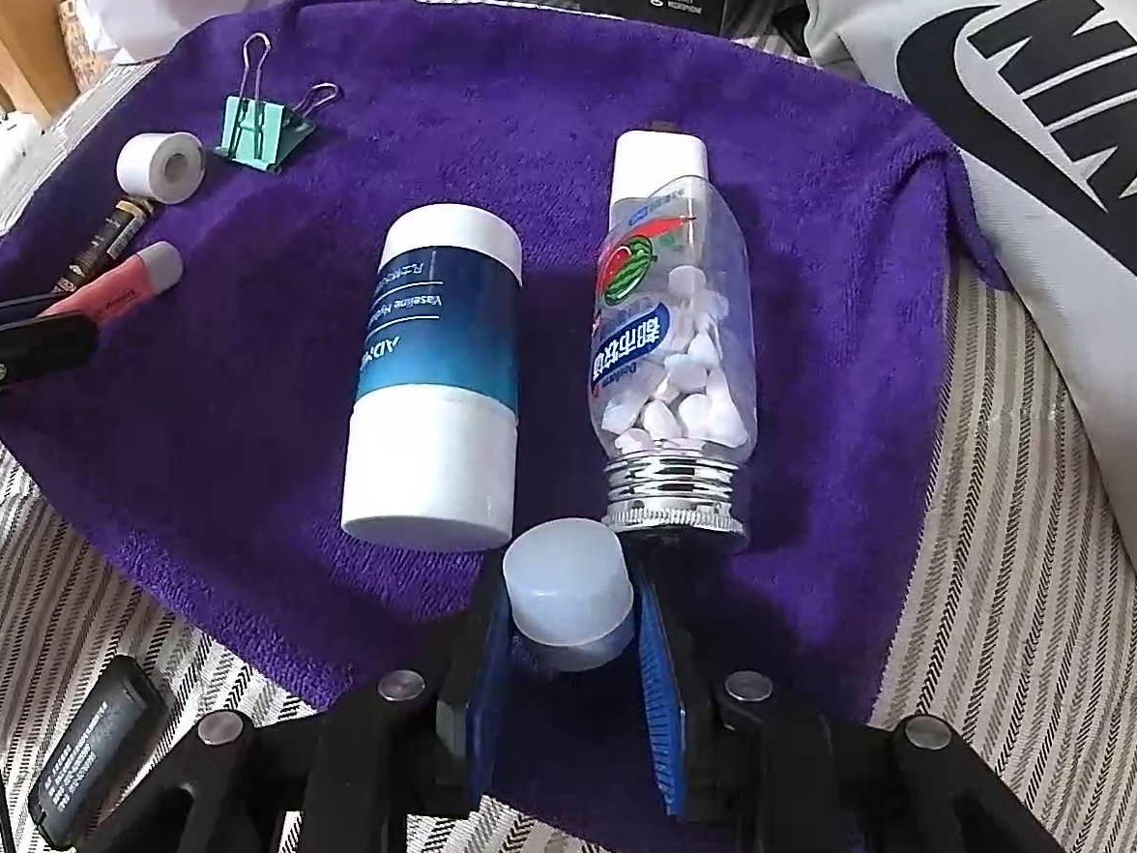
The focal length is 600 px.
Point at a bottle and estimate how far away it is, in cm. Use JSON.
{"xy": [670, 377], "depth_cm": 11.2}
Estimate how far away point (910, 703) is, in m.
0.117
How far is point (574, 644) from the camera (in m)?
0.101
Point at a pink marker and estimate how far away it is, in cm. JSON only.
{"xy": [150, 272], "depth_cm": 16.0}
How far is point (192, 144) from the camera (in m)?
0.184
